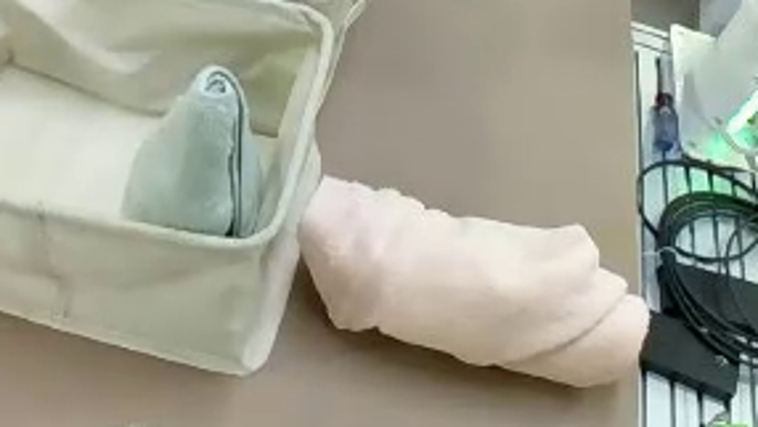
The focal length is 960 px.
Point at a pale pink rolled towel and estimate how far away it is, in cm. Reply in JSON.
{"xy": [475, 293], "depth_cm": 59.9}
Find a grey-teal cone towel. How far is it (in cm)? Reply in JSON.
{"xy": [197, 157], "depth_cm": 50.1}
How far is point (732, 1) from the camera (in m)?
2.458
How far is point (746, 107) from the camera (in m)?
1.067
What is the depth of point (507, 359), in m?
0.621
